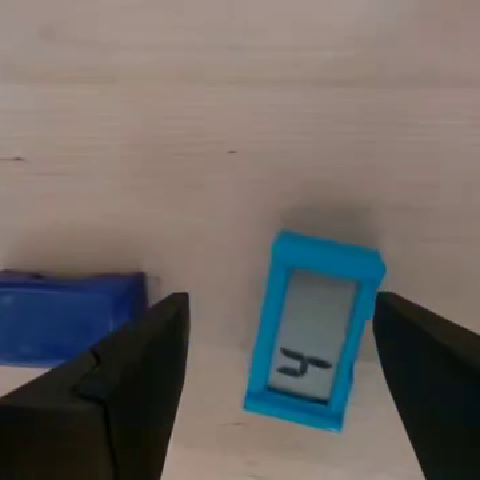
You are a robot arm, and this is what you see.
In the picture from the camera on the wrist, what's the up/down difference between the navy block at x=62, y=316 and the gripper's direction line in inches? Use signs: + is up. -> -1.0
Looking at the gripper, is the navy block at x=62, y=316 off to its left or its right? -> left
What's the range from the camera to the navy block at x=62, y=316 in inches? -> 6.1
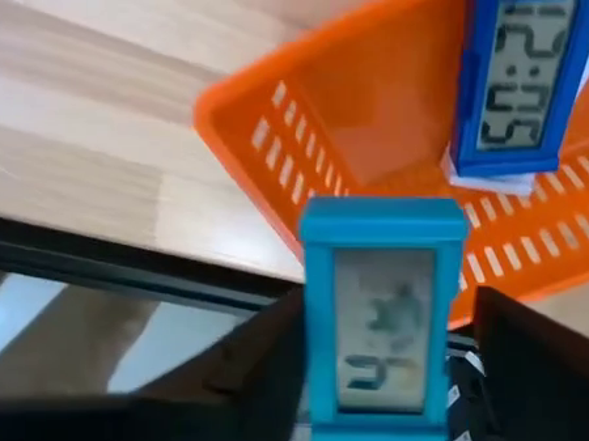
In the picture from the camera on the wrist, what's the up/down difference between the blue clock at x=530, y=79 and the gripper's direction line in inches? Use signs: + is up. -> +2.1
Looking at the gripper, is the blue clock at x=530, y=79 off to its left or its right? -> right
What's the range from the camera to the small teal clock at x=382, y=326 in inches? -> 3.7
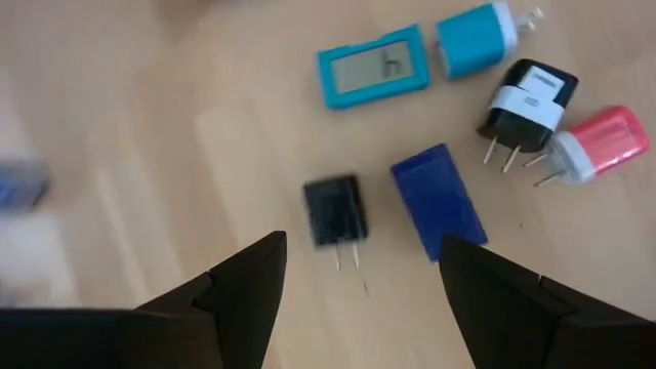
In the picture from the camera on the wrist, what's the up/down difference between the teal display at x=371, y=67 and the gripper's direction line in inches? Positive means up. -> +2.2
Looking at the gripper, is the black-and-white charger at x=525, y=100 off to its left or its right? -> right
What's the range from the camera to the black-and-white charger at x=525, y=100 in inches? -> 6.5
